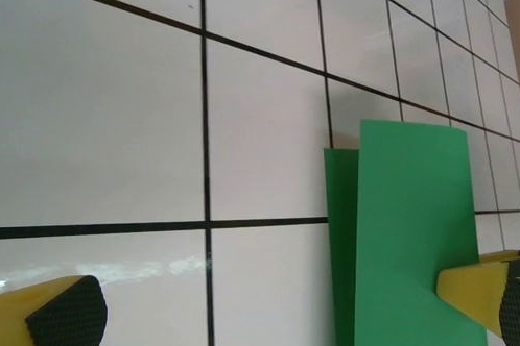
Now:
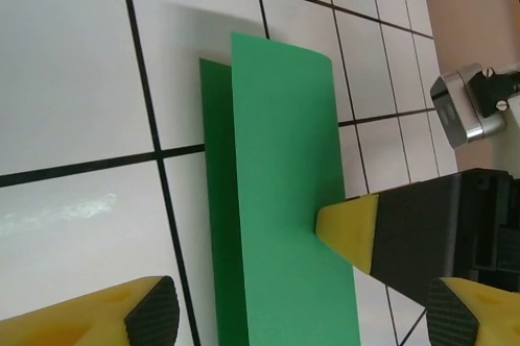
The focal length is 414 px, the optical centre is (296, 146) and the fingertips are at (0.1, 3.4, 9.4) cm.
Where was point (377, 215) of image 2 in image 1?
[507, 280]
